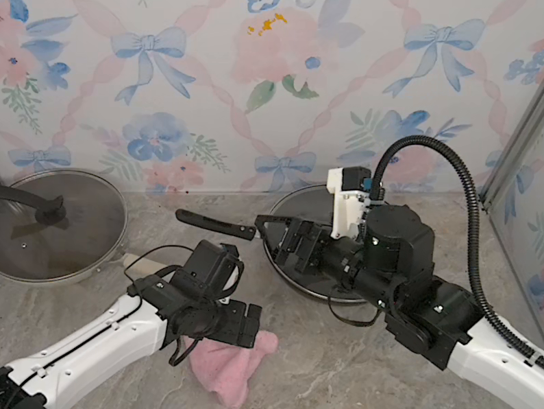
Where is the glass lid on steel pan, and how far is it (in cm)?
(40, 224), 103.7 cm
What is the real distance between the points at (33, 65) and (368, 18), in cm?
64.7
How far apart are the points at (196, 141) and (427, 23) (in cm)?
51.4
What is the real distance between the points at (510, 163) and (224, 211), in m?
0.66
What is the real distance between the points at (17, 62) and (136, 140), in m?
0.29
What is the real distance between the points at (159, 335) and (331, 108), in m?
0.71
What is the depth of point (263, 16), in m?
0.94
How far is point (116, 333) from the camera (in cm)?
54.6
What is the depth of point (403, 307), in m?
0.57
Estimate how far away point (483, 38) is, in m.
0.96
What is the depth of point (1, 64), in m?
1.00
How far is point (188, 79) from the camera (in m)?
1.04
